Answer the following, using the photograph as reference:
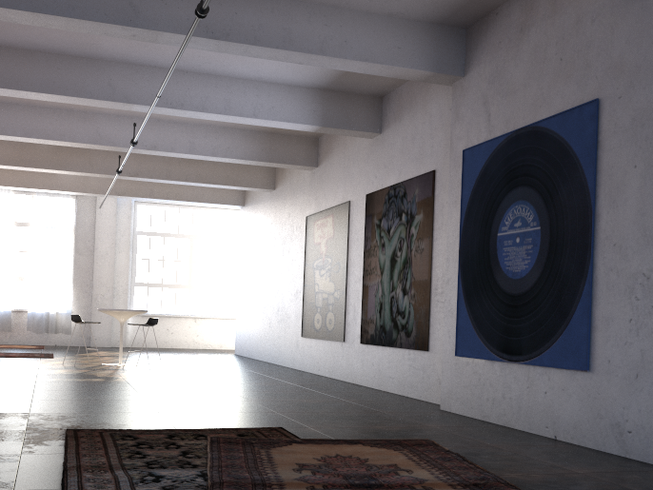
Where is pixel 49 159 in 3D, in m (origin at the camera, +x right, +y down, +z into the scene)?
(-5.10, -1.56, 15.86)

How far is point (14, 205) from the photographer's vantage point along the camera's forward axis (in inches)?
828

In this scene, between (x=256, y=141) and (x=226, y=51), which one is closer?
(x=226, y=51)

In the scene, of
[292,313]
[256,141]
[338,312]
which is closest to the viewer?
[338,312]

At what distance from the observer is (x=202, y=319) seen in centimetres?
2227

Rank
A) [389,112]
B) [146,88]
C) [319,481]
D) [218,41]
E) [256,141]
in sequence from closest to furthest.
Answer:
1. [319,481]
2. [218,41]
3. [146,88]
4. [389,112]
5. [256,141]

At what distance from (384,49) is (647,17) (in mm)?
3037

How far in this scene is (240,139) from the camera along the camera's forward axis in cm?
1403

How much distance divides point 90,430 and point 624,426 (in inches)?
154

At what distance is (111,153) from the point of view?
53.2 feet

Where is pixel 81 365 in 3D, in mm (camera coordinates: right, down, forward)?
(-3987, 1973, 13760)

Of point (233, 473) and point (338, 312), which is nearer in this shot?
point (233, 473)

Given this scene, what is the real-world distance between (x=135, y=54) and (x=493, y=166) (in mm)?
4712

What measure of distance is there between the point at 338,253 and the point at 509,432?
20.7 feet

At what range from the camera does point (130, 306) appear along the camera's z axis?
860 inches

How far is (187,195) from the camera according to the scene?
19.5m

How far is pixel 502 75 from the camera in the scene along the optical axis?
8.07m

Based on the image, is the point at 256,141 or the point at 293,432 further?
the point at 256,141

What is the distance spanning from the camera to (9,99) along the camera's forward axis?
42.0 ft

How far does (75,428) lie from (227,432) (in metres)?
1.16

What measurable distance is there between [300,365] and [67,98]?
20.6 feet

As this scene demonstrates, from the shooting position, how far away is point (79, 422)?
6762mm

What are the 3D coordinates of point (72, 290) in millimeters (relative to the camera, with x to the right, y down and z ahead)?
(-6304, 1150, 21177)
